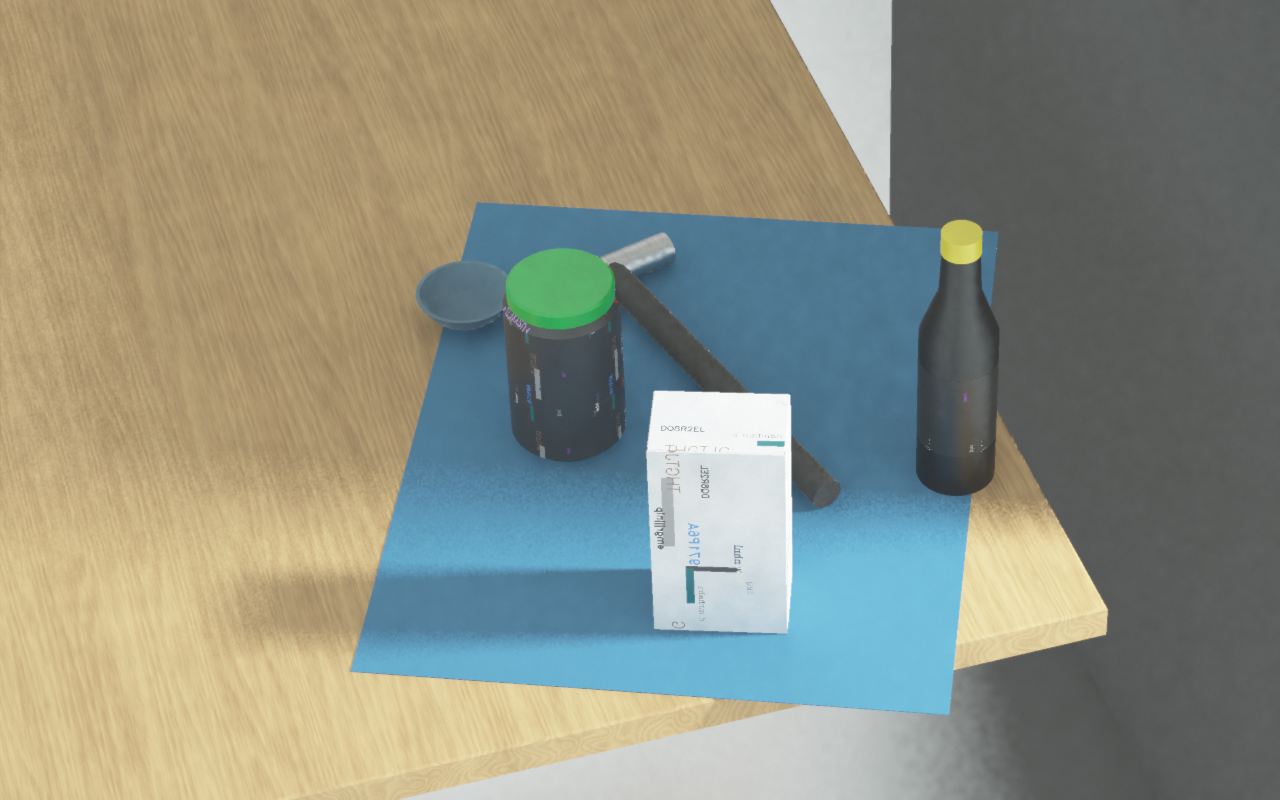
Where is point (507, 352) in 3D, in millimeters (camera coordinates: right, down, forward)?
(-101, -36, 2891)

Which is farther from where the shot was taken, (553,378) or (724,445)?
(553,378)

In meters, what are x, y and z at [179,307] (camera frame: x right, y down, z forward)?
(-0.373, -0.075, 3.088)

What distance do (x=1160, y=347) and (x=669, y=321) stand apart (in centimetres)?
64.1

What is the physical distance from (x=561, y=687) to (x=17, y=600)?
0.42m

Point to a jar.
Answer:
(564,355)

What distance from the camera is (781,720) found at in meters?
3.86

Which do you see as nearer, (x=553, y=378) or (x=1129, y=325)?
(x=553, y=378)

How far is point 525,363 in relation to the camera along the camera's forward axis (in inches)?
112.97

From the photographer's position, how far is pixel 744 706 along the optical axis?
9.011ft

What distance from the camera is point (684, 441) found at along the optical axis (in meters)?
2.68

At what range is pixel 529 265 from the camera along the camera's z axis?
2.88m

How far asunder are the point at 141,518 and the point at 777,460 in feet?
1.74

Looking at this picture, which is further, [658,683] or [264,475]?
[264,475]

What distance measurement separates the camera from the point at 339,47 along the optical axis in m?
3.35

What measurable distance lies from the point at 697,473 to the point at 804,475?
21.0 cm

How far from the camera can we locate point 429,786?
2.71m

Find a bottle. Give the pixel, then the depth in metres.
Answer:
(957, 372), 2.804 metres

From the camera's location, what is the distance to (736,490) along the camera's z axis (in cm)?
268.9
